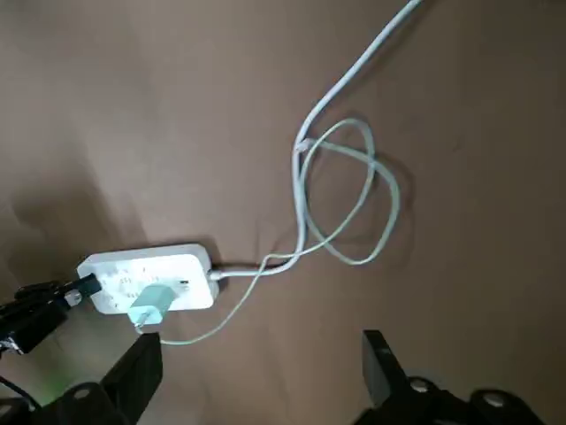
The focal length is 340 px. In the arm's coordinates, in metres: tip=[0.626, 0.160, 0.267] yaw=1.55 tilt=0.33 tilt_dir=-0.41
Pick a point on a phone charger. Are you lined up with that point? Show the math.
Phone charger: at (152, 303)
Going straight down, the gripper lands at: (306, 169)
Error right in the picture ≈ -0.185 m
Error up in the picture ≈ -0.160 m
Picture right, in the arm's axes = (cos(yaw), sin(yaw)) = (cos(1.55), sin(1.55)) = (0.021, 1.000)
Picture up, in the arm's axes = (-sin(yaw), cos(yaw)) = (-1.000, 0.021)
Move = error right · picture right + error up · picture up = -0.185 · (0.021, 1.000) + (-0.160) · (-1.000, 0.021) = (0.156, -0.188) m
Goal = tip + move = (0.626, 0.160) + (0.156, -0.188) = (0.782, -0.028) m
Length of the move = √(0.156² + (-0.188)²) = 0.244 m
Lined up (within 0.02 m)? 0.244 ≥ 0.02, so no
